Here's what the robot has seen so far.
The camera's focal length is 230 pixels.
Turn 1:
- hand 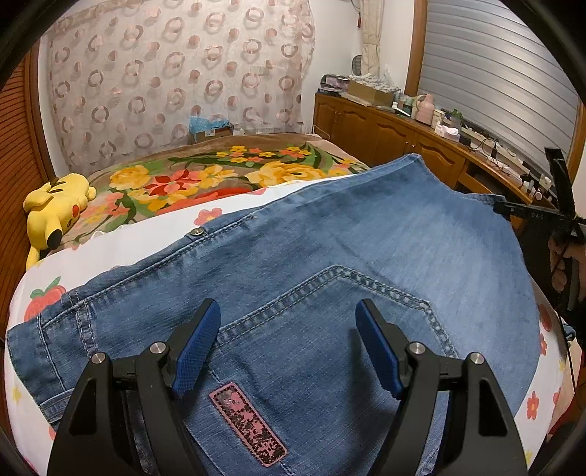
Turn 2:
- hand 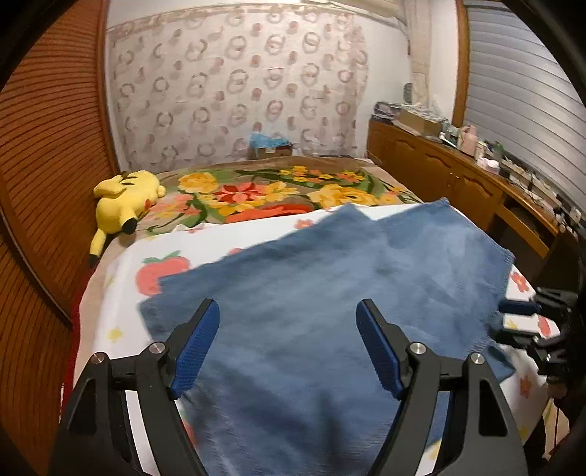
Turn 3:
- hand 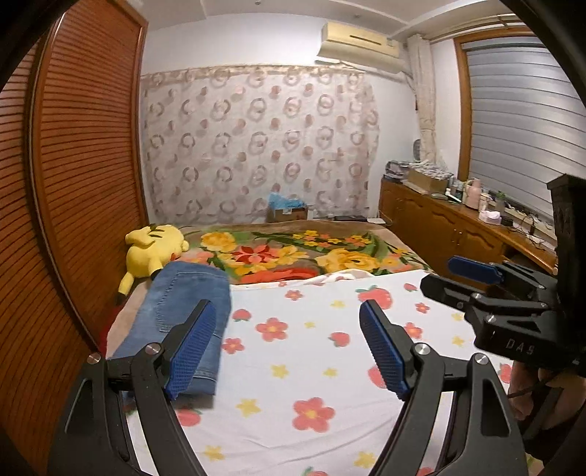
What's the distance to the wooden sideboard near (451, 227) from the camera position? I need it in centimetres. Roughly 127.2 cm
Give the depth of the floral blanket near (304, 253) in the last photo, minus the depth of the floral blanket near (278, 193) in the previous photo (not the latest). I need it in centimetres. 18.0 cm
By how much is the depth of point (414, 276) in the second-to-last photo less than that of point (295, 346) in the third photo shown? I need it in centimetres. 11.3 cm
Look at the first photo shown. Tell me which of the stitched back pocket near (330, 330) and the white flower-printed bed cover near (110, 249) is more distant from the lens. The white flower-printed bed cover
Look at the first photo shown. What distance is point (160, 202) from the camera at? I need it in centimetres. Roughly 68.3 cm
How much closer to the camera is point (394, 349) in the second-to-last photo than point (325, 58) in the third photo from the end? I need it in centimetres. 141.4 cm
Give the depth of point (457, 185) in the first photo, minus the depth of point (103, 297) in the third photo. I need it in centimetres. 34.5 cm
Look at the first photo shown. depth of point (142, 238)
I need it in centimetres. Roughly 19.1 cm
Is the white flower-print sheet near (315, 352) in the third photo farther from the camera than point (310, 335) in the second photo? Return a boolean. True
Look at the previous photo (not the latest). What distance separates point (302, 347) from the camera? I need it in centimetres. Roughly 16.0 cm
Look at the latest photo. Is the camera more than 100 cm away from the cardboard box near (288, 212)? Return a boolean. True
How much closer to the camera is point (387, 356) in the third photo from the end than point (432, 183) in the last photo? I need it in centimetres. 139.4 cm
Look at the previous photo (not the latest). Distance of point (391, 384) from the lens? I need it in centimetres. Roughly 6.4 cm
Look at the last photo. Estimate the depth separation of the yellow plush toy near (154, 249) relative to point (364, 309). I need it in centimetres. Roughly 73.0 cm
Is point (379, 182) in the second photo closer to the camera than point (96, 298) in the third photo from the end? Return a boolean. False
